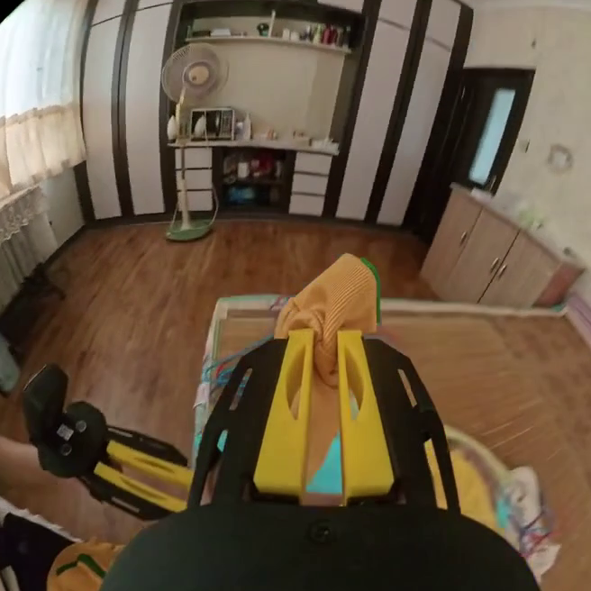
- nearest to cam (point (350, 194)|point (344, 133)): Point (344, 133)
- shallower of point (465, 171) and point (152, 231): Point (465, 171)
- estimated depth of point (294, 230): 2.7 metres
